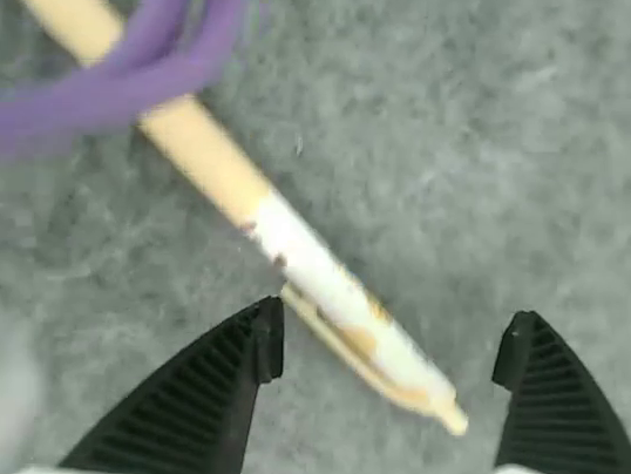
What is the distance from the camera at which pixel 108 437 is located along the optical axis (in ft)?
0.27

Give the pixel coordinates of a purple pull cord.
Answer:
(116, 99)

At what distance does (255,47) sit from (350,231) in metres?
0.04

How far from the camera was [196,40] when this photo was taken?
0.11 metres

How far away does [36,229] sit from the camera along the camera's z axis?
12.1cm

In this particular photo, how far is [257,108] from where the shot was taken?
11.2cm

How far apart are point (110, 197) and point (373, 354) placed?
6.9 centimetres

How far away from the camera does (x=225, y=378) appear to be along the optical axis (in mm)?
100

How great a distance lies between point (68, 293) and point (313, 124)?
0.228 ft

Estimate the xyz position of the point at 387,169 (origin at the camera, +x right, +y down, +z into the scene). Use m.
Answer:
(0.016, -0.015, 0.117)

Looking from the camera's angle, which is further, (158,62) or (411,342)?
(411,342)

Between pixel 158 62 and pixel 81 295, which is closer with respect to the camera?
pixel 158 62

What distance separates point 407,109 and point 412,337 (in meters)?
0.06

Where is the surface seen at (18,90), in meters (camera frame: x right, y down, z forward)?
(-0.061, -0.030, 0.111)

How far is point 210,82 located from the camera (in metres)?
0.11

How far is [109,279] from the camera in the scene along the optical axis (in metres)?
0.12

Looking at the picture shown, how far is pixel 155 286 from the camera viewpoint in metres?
0.13
